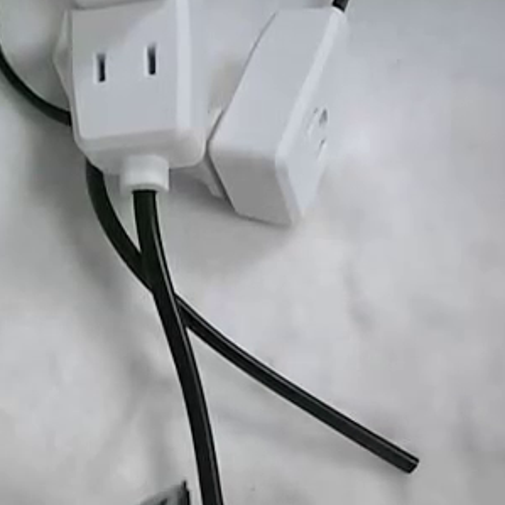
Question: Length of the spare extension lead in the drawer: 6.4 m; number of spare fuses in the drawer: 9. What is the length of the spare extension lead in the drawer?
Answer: 6.4 m

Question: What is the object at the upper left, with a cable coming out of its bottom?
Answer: It is a white electrical socket block with two narrow slots in its front.

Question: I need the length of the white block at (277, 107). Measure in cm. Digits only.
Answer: 4.9

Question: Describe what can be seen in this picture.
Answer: White electrical socket blocks and black cables lie on a pale, slightly creased surface, with one cable ending in a cut-looking tip and part of a dark object at the bottom edge.

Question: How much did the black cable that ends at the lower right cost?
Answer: The photo can't show what that cable cost, so I can't tell.

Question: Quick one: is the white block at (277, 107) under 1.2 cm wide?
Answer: no

